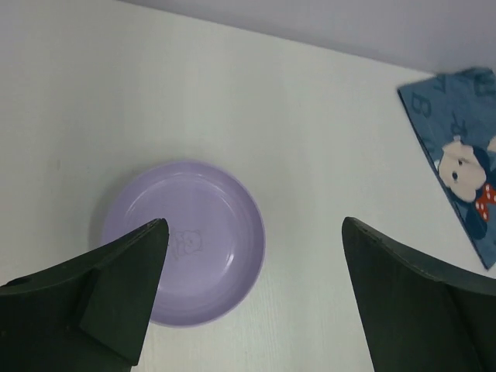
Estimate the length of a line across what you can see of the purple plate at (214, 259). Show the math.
Physical size ≈ 20.4 cm
Edge pixels: (145, 172), (233, 307)
Apparent size = √((233 − 145)² + (307 − 172)²) = 161 px
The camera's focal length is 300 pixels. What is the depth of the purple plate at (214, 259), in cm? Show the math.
Distance = focal length × physical size ÷ apparent size = 300 × 20.4 ÷ 161 = 38.0 cm
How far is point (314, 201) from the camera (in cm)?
47.3
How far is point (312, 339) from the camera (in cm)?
42.6
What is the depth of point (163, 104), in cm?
41.1
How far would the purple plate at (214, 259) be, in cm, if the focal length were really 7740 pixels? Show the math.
Distance = focal length × physical size ÷ apparent size = 7740 × 20.4 ÷ 161 = 980.7 cm
